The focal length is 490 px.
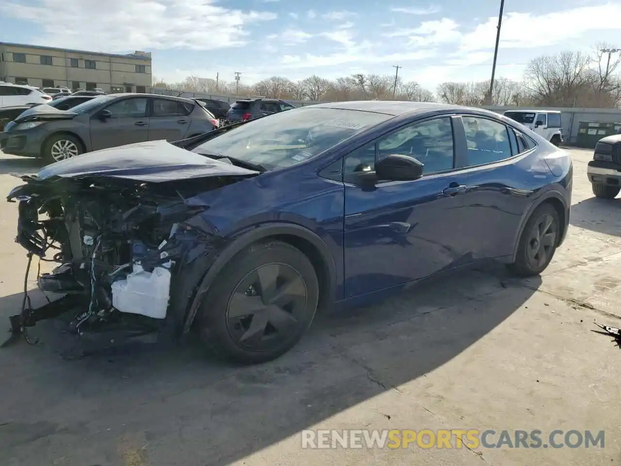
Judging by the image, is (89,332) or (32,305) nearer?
(89,332)

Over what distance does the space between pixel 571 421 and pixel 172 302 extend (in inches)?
90.1

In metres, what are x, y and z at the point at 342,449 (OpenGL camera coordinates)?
(0.16, -1.06, -2.39)

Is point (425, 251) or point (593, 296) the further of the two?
point (593, 296)

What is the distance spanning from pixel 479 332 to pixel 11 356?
10.4 feet

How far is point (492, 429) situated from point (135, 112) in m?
9.51

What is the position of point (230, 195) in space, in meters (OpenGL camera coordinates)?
(-0.46, 0.21, -2.79)

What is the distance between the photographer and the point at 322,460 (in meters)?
2.31

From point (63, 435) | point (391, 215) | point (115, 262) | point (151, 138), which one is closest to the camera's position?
point (63, 435)

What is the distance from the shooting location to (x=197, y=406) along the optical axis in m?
2.63

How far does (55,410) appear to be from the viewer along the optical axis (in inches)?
100

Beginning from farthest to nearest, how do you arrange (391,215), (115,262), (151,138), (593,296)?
(151,138) > (593,296) > (391,215) > (115,262)

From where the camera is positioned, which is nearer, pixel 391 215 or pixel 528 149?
pixel 391 215

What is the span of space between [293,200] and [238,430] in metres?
1.31

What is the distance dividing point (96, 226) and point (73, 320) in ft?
1.85

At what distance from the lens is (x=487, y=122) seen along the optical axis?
4258 millimetres

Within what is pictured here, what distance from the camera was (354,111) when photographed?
12.8 ft

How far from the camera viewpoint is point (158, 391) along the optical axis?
9.02 ft

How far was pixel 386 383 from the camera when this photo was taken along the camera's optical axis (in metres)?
2.96

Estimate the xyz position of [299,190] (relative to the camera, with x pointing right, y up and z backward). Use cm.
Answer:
(-7, 26, -300)

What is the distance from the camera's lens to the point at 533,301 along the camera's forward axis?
431cm

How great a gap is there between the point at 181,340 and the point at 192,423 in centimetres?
47

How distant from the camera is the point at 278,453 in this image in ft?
7.64
